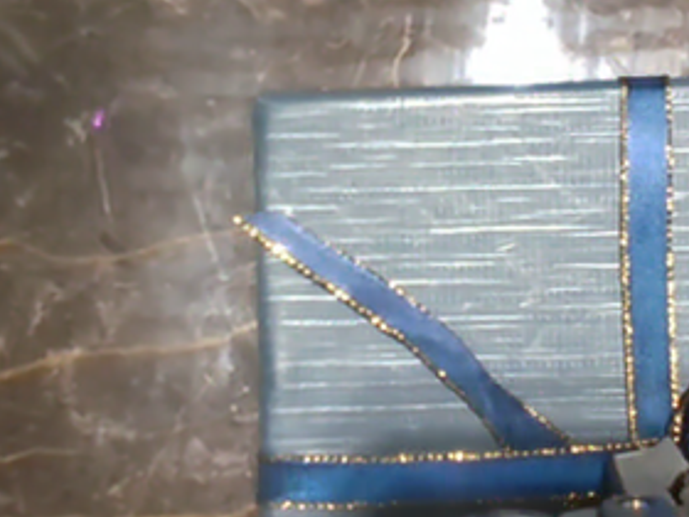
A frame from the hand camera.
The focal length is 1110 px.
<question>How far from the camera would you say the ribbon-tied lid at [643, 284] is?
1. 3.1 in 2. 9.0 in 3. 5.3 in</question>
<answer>2</answer>
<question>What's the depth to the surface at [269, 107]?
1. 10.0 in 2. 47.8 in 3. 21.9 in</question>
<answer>1</answer>
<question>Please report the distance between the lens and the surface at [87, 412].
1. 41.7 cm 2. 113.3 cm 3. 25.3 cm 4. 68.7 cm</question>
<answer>3</answer>
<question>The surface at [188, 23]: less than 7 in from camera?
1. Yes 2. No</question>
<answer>2</answer>
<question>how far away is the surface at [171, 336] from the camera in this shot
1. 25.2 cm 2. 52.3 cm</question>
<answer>1</answer>
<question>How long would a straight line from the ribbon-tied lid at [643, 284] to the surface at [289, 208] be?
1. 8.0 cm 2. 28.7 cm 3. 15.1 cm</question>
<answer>1</answer>
